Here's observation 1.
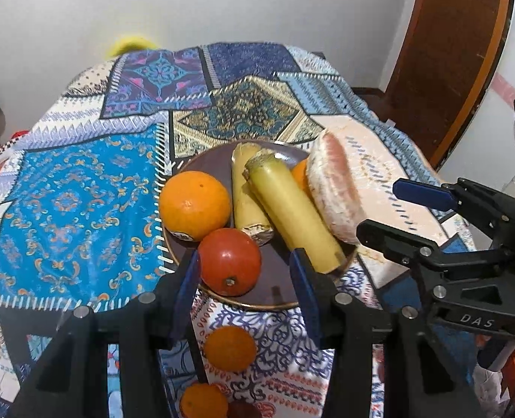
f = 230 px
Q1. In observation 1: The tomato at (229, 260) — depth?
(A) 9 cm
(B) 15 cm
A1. (B) 15 cm

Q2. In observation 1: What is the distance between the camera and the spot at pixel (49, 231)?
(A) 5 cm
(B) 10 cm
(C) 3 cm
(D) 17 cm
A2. (D) 17 cm

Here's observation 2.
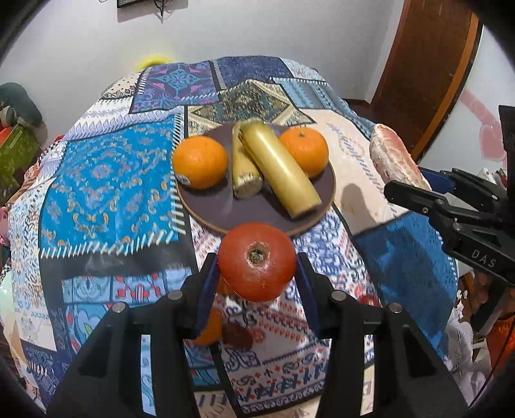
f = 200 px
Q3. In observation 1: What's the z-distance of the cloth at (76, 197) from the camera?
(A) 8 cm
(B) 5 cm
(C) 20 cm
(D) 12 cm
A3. (C) 20 cm

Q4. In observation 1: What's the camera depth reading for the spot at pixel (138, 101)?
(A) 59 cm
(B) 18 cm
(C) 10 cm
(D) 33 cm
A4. (D) 33 cm

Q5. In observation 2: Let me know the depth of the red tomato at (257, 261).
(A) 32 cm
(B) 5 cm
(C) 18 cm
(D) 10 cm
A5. (D) 10 cm

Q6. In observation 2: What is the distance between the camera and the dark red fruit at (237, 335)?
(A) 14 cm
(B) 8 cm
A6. (A) 14 cm

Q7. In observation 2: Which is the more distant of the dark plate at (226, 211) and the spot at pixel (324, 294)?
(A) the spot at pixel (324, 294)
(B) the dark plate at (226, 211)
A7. (B) the dark plate at (226, 211)

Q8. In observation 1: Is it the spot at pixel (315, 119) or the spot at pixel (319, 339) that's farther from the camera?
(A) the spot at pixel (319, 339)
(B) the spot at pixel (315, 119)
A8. (B) the spot at pixel (315, 119)

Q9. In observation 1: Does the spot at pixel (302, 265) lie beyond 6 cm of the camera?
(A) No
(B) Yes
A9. (B) Yes

